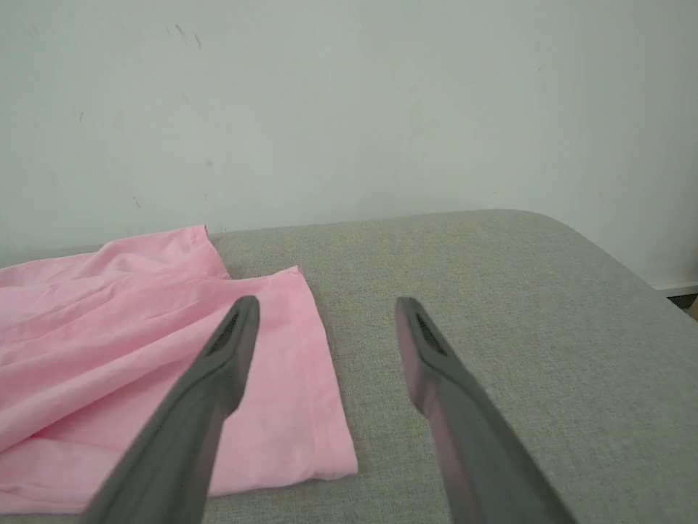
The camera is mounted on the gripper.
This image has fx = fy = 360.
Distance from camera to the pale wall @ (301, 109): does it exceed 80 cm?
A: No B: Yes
A

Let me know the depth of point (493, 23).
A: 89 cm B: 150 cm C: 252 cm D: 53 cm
D

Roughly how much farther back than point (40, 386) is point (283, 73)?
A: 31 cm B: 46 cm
A

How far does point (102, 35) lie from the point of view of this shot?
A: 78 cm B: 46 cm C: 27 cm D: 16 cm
B

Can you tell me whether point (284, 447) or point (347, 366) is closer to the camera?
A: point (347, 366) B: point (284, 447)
B

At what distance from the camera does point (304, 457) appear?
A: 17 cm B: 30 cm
A

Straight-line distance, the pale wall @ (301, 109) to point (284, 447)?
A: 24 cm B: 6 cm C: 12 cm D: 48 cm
D

